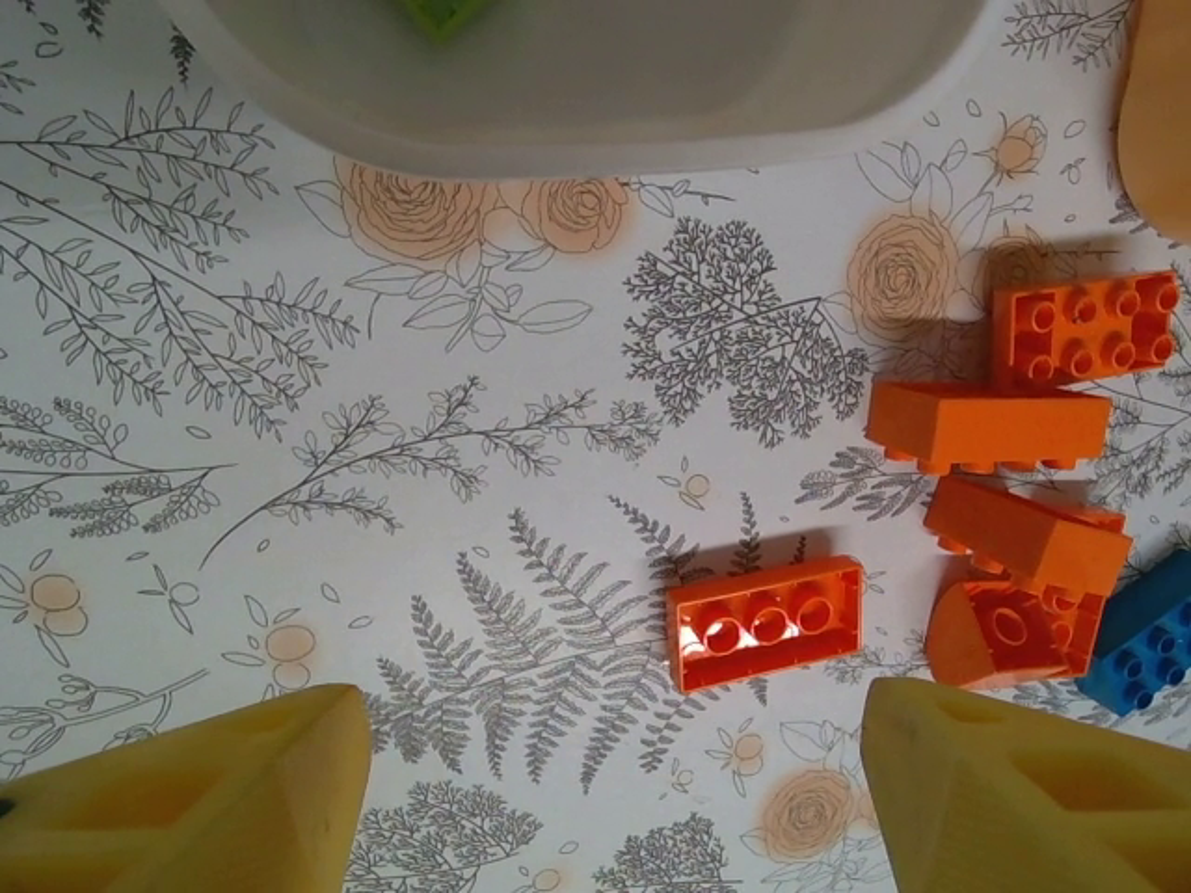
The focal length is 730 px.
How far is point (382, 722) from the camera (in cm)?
21.4
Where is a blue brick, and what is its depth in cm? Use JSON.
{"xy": [1143, 642], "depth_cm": 26.7}
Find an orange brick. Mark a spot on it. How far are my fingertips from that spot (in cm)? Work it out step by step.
Where the fingertips would meet: pixel (615, 712), depth ≈ 9.4 cm
Orange brick: pixel (944, 426), depth ≈ 20.5 cm
Ahead = object depth - fingertip depth = 20.5 - 9.4 = 11.1 cm
Right of the fingertips ≈ 9.5 cm
Down from the fingertips ≈ -4.0 cm
Distance = √(ahead² + right² + down²) = √(11.1² + 9.5² + (-4.0)²) = 15.1 cm
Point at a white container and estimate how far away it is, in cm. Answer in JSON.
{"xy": [551, 88], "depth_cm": 18.2}
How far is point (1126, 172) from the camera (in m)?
0.23
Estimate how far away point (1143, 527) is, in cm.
28.0
